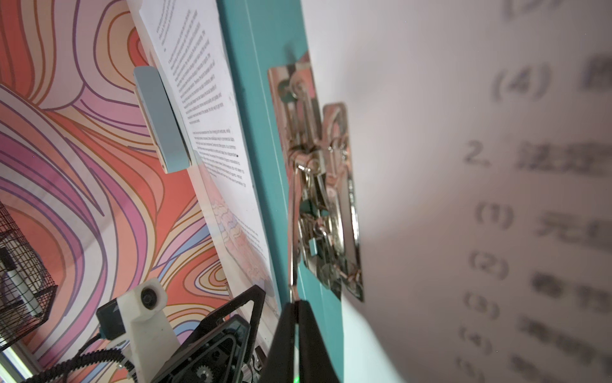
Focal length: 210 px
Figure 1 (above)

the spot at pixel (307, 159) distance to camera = 7.5 cm
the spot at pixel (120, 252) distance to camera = 46.4 cm
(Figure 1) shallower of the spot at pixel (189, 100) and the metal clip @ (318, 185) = the metal clip @ (318, 185)
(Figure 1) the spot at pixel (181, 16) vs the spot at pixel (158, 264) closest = the spot at pixel (181, 16)
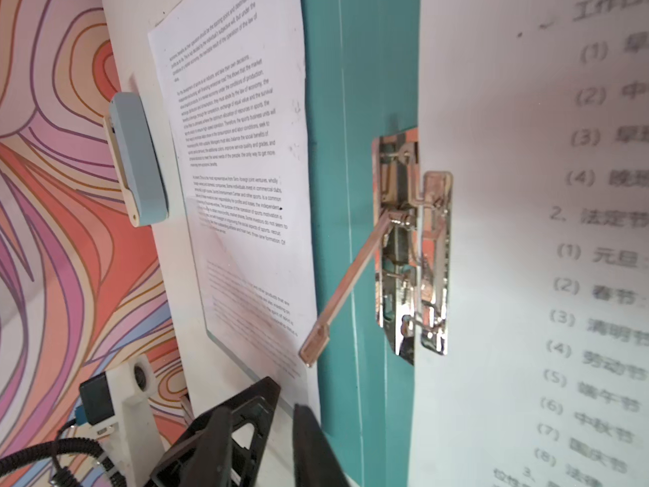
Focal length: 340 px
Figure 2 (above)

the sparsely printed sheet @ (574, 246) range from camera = 11.4 cm
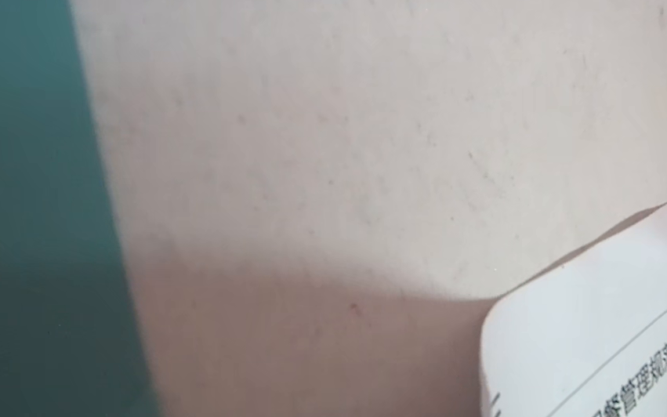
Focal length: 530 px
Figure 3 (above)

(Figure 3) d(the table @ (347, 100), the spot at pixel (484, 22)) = 3.9 cm
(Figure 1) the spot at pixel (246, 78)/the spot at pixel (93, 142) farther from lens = the spot at pixel (93, 142)
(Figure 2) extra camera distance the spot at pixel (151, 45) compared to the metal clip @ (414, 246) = 14.4 cm
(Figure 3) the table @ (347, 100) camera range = 8.6 cm
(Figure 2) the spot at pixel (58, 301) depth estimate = 44.7 cm
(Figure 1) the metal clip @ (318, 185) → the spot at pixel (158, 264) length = 56.3 cm
